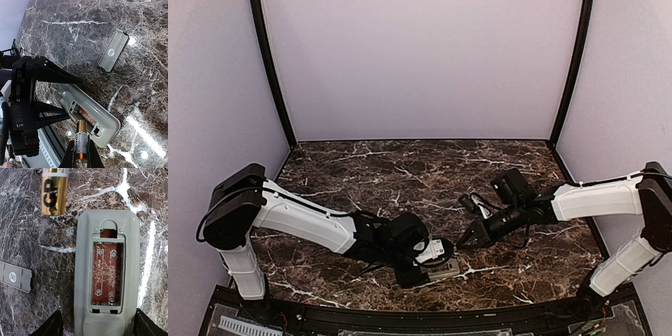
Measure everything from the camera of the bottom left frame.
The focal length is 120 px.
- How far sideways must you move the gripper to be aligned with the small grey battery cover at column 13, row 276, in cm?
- 8.9cm to the left.
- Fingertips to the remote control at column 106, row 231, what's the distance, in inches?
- 2.8in.
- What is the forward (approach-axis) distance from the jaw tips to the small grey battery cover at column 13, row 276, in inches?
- 0.9in.
